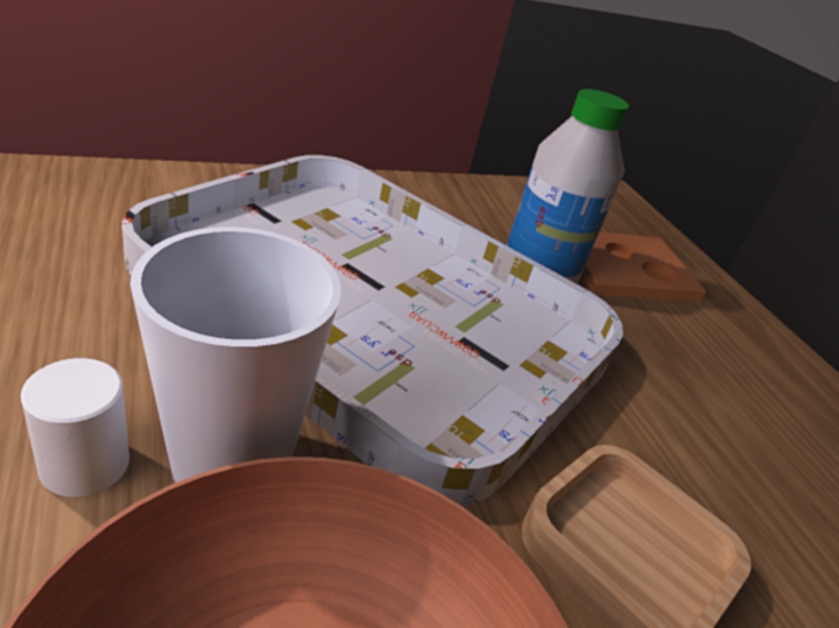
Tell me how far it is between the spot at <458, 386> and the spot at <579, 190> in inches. about 6 in
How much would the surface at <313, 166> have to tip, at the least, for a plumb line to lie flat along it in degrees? about 0°
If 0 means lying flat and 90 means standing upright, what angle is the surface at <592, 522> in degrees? about 0°
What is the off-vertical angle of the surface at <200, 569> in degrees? about 47°
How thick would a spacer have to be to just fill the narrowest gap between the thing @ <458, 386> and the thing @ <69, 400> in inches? about 3 in
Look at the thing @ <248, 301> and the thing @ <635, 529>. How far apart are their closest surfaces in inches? about 4 in
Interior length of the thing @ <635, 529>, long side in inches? about 3 in
